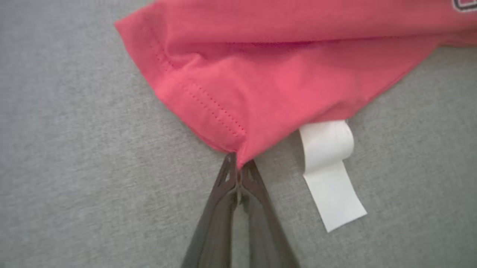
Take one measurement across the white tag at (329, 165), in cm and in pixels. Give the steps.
Physical size ≈ 5.9 cm
Edges: (322, 123), (340, 226)
Size in pixels = sqrt((340 - 322)^2 + (226 - 123)^2) = 105 px
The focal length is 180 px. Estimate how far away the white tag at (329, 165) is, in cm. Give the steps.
Distance = focal length * physical size / size in pixels = 180 * 5.9 / 105 = 10.1 cm
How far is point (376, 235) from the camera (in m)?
0.103
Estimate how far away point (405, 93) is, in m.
0.121
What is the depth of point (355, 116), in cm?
11.4
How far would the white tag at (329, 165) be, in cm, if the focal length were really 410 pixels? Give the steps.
Distance = focal length * physical size / size in pixels = 410 * 5.9 / 105 = 23.0 cm
